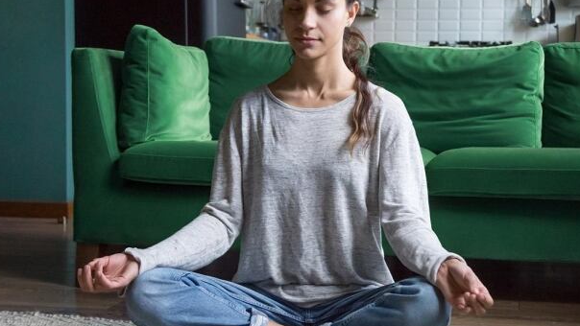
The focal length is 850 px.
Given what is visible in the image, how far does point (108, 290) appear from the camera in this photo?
4.64ft

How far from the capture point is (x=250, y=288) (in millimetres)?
1675

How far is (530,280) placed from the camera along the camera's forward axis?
2.72m

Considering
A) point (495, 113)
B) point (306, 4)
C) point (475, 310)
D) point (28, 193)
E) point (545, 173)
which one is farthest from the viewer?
point (28, 193)

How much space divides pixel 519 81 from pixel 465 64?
0.19 metres

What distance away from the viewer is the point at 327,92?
5.44 feet

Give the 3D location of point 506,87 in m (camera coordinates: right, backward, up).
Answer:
(0.73, -2.86, 0.25)

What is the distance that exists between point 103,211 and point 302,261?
4.00 feet

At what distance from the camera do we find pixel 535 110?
112 inches

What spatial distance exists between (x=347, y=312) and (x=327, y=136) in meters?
0.33

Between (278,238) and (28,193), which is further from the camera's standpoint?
(28,193)

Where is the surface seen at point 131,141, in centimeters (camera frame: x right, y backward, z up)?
(-50, -271, 7)

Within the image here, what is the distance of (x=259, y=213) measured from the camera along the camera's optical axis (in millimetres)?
1619

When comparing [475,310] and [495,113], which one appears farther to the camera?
[495,113]

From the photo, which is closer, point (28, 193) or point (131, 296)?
point (131, 296)

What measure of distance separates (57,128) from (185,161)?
1914 mm

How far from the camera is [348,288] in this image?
1624mm

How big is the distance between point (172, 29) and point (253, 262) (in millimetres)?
2941

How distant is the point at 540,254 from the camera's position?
2353 mm

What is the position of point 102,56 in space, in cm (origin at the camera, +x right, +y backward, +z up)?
(-60, -273, 34)

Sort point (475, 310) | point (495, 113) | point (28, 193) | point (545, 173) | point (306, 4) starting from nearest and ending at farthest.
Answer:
point (475, 310) < point (306, 4) < point (545, 173) < point (495, 113) < point (28, 193)

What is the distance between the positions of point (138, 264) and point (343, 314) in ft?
1.31

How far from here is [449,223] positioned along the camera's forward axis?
94.6 inches
